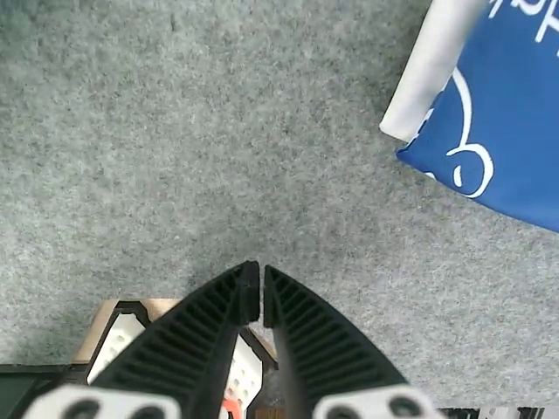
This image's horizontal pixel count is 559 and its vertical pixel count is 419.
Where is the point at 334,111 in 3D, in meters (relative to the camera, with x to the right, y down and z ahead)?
(0.023, -0.050, 0.198)

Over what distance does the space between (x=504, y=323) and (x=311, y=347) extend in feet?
0.688

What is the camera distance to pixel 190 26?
183 mm

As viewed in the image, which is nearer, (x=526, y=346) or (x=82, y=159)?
(x=82, y=159)

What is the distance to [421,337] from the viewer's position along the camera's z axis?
10.10 inches

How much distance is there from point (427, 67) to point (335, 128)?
5.1cm

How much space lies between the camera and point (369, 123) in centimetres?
20.1

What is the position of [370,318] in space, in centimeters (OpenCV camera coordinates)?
(5.2, 6.8, 24.9)

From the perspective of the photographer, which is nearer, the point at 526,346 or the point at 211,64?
the point at 211,64

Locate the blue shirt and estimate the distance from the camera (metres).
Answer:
(498, 113), 0.165 metres

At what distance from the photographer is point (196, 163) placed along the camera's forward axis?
20.9 centimetres

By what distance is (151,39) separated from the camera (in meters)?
0.185

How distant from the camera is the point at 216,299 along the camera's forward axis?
0.370 feet

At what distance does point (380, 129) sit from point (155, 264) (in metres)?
0.150

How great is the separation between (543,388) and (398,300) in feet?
0.441

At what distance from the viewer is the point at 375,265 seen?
23.4cm

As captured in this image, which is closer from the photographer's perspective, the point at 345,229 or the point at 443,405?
the point at 345,229

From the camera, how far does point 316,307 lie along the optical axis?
11.0cm
